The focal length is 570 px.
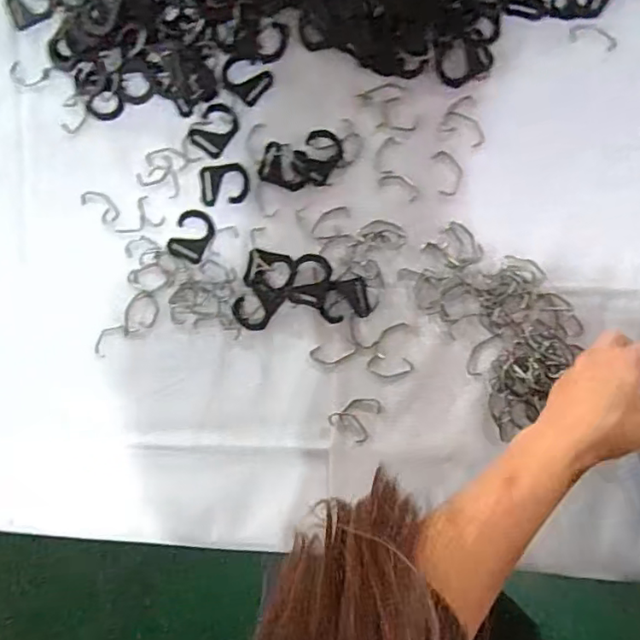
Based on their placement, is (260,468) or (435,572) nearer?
(435,572)

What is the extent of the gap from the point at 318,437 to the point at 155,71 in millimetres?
343

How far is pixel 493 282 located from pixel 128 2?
0.384 m

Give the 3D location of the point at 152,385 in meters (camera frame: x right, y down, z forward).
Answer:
(-0.151, 0.059, 0.515)

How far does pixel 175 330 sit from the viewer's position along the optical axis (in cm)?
51.0

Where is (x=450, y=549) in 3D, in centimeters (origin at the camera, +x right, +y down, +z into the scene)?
(6.7, 11.9, 29.5)

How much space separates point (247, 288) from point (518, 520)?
288 mm

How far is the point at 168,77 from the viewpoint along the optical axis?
19.50 inches

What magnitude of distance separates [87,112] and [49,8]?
9.8 cm

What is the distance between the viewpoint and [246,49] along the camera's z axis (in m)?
0.498

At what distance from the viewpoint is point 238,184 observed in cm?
49.8

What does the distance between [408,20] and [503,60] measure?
0.273 feet

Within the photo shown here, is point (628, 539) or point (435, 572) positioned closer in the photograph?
point (435, 572)

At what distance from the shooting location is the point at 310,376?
494 millimetres

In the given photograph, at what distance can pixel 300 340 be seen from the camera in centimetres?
49.4

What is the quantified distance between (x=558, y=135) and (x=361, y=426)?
0.288m

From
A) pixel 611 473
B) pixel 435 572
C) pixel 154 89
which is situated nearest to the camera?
pixel 435 572

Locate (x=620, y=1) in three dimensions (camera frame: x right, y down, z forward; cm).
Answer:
(23.6, -25.0, 45.6)

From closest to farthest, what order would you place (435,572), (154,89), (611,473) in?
(435,572)
(611,473)
(154,89)

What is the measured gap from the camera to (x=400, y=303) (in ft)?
1.589

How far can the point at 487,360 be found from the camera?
1.567 feet

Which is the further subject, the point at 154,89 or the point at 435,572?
the point at 154,89

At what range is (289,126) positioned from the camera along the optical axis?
48.9 centimetres
